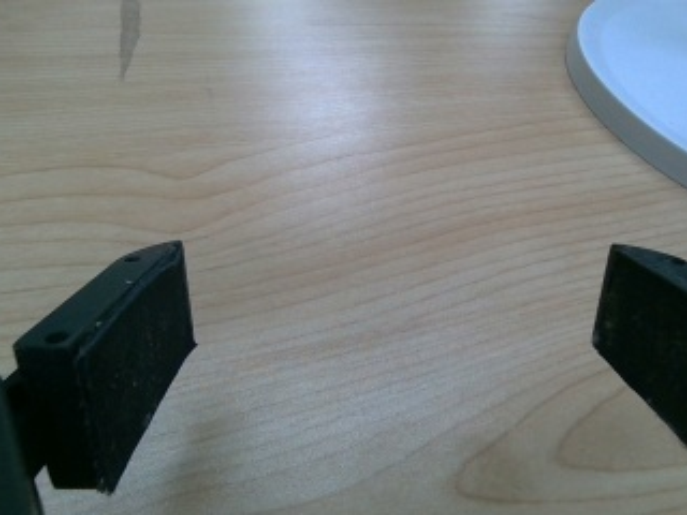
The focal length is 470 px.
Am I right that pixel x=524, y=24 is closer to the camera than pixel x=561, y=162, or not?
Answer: no
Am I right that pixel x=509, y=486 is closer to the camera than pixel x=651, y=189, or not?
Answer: yes
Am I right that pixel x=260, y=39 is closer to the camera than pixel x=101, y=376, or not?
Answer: no
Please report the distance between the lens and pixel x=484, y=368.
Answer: ~0.127 m
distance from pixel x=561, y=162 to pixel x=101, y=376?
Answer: ~0.179 m
